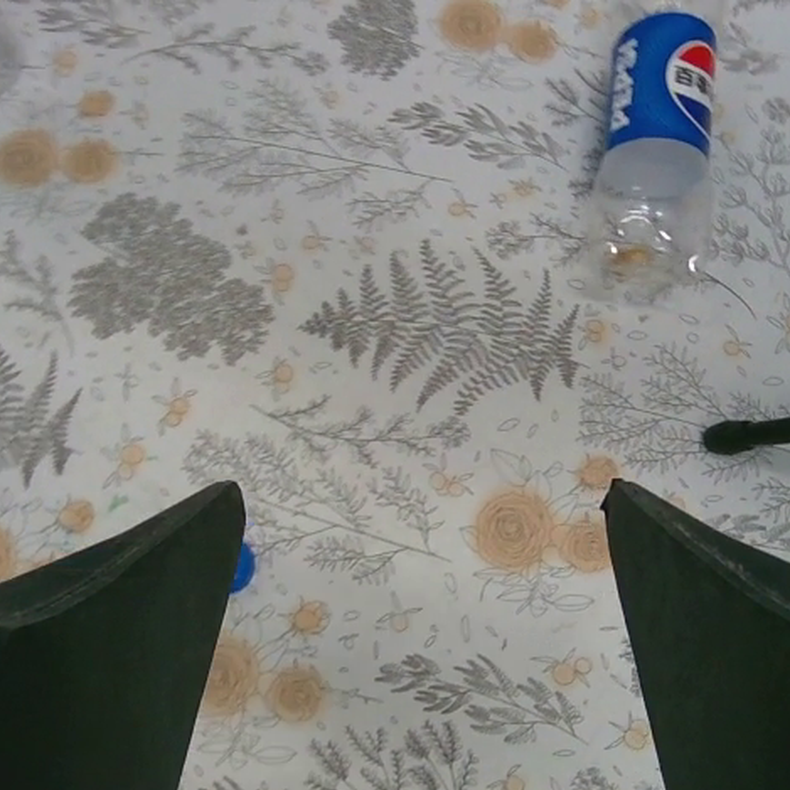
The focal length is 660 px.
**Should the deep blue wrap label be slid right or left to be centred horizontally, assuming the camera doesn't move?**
left

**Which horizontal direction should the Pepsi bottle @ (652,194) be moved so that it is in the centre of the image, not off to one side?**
left

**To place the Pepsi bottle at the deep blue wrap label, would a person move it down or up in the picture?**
up

